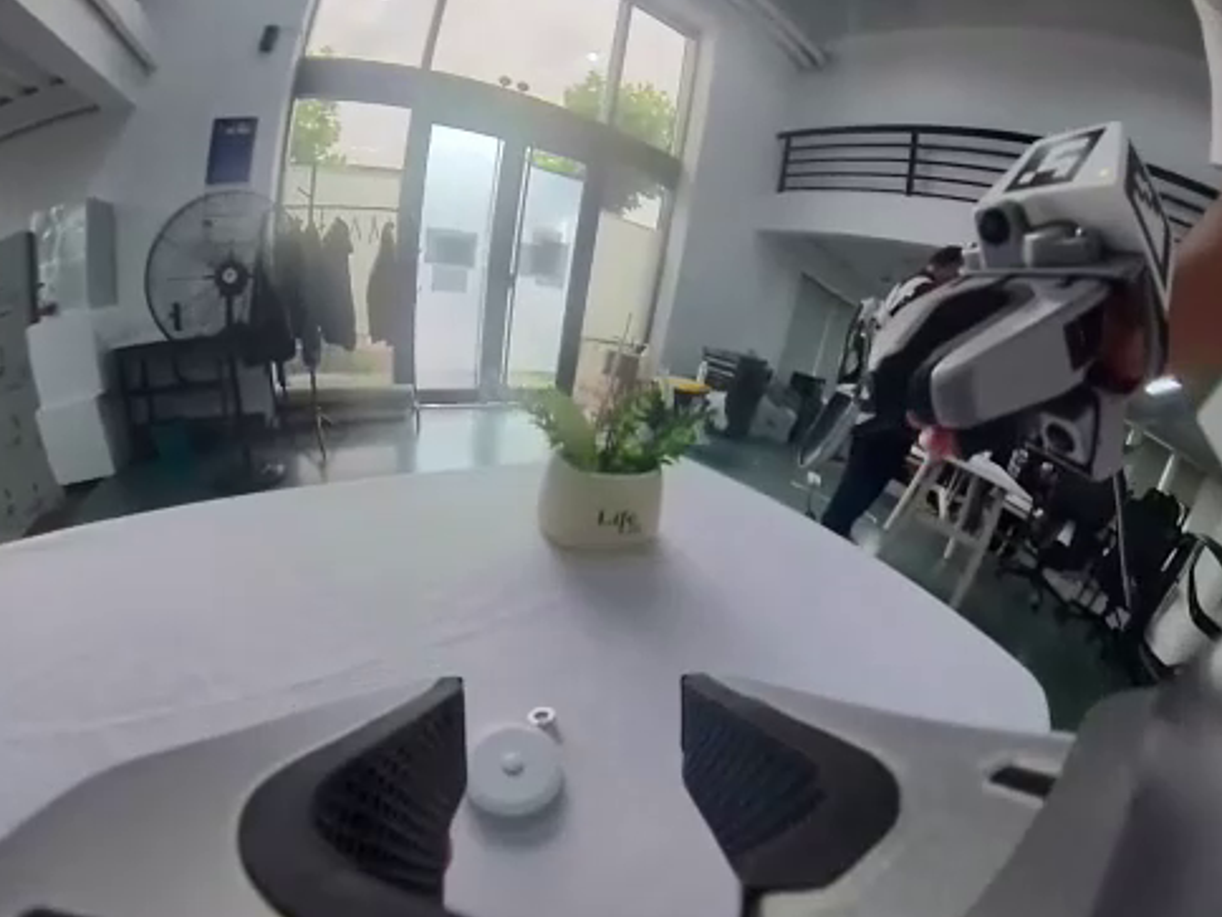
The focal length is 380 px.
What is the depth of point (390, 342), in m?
2.46
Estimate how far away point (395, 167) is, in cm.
222.2
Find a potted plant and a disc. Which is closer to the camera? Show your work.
Potted plant: pixel (604, 476), depth ≈ 33.7 cm
Disc: pixel (513, 769), depth ≈ 16.7 cm
Depths: 16.7 < 33.7
Answer: disc
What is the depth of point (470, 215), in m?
2.72
